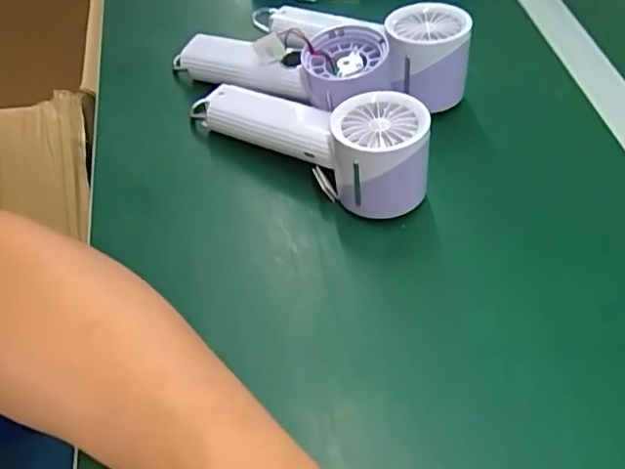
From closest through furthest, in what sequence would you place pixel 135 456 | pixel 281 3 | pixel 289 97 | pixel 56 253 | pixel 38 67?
1. pixel 135 456
2. pixel 56 253
3. pixel 289 97
4. pixel 281 3
5. pixel 38 67

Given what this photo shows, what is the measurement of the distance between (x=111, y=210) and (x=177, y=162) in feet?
0.200

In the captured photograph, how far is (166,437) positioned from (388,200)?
203mm

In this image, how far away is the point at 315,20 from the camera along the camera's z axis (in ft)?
1.565

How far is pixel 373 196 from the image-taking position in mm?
372

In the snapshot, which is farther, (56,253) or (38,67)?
(38,67)

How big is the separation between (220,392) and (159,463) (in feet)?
0.133

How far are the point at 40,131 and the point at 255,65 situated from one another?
0.194m

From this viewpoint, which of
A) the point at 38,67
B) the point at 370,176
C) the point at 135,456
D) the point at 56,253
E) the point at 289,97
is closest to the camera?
the point at 135,456

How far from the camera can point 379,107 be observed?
37.6 cm

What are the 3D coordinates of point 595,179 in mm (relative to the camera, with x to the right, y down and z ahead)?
(217, -42, 440)

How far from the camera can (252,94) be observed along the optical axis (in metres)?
0.439

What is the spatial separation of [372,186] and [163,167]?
17.1 centimetres

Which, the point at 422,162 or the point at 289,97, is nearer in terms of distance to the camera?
the point at 422,162

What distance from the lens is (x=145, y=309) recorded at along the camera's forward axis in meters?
0.290

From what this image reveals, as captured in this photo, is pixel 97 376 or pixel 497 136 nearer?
pixel 97 376

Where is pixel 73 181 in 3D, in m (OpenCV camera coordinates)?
(-0.199, -0.044, 0.477)

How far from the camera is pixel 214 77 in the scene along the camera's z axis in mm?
459

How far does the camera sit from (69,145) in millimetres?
482

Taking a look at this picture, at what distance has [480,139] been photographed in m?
0.455

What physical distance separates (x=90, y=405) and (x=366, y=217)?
20.8 centimetres

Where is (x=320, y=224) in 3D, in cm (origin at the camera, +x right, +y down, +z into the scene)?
(0.6, -0.7, 39.7)

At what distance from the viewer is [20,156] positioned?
18.91 inches
